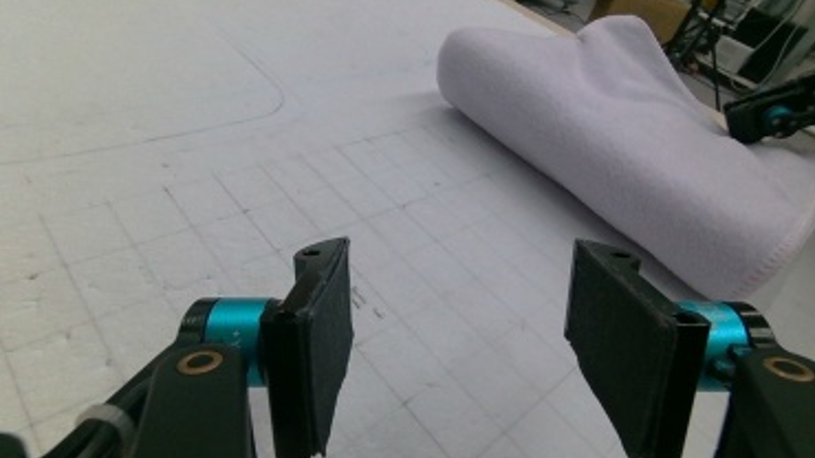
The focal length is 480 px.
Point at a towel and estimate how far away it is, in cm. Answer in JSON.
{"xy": [628, 155], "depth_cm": 21.1}
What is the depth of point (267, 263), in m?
0.166
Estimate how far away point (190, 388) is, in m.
0.061
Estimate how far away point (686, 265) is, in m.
0.203
